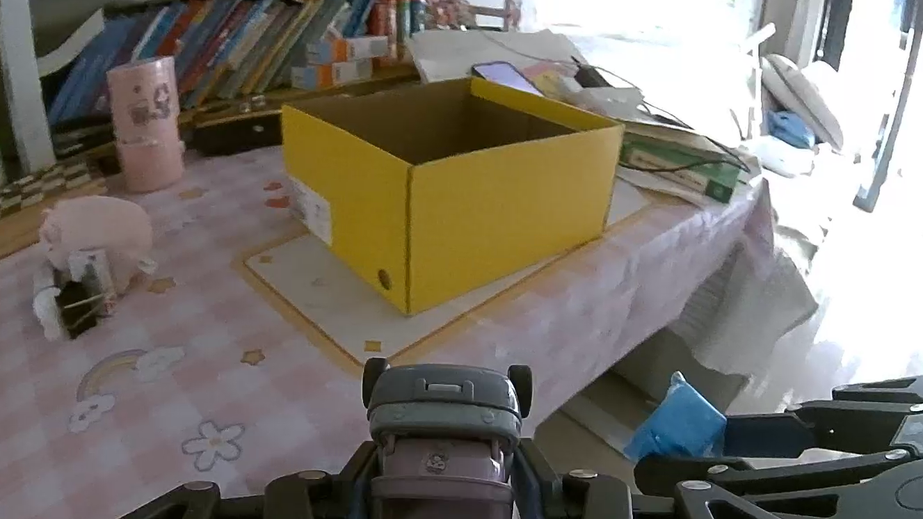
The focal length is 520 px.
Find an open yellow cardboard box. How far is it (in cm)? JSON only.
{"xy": [450, 195], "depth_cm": 34.5}
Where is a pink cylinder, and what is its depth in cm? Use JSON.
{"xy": [145, 125], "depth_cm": 51.5}
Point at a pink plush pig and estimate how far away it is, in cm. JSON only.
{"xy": [95, 233], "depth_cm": 35.4}
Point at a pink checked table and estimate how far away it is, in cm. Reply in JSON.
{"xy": [33, 403], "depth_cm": 28.4}
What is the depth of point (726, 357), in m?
0.99
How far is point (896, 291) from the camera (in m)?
2.12
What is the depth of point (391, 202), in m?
0.34
